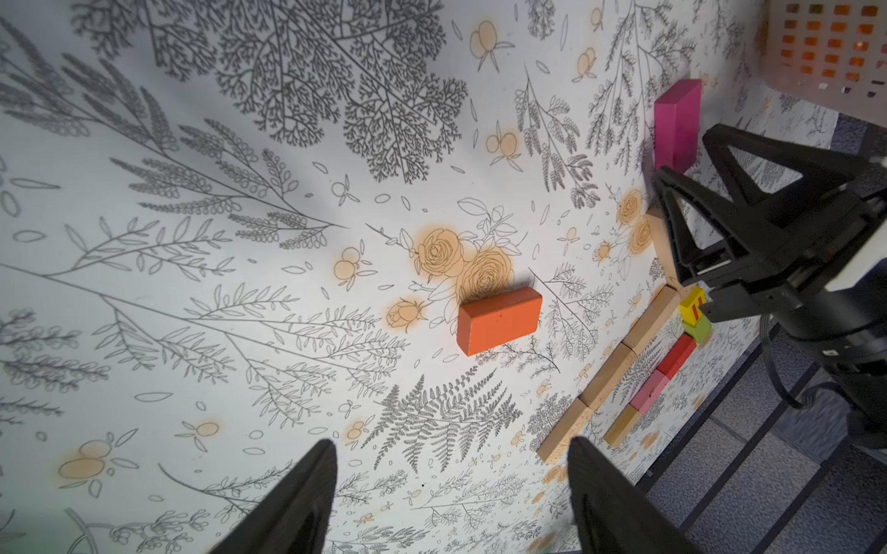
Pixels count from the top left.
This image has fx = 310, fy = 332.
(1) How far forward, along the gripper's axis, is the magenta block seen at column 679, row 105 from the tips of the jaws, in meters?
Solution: Around 0.167 meters.
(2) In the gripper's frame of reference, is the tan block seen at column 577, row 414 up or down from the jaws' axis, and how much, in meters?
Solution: 0.191 meters down.
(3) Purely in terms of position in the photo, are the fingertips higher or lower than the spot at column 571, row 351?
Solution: Lower.
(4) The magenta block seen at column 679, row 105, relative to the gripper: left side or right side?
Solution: Right.
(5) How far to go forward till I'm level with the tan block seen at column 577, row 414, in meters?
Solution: Around 0.175 meters.
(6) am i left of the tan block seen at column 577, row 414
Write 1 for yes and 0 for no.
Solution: 1
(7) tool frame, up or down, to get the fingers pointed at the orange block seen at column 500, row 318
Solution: Down.
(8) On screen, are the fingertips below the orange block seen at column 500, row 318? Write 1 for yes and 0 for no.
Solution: 1.
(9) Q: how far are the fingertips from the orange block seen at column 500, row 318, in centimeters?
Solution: Around 11.5 centimeters.
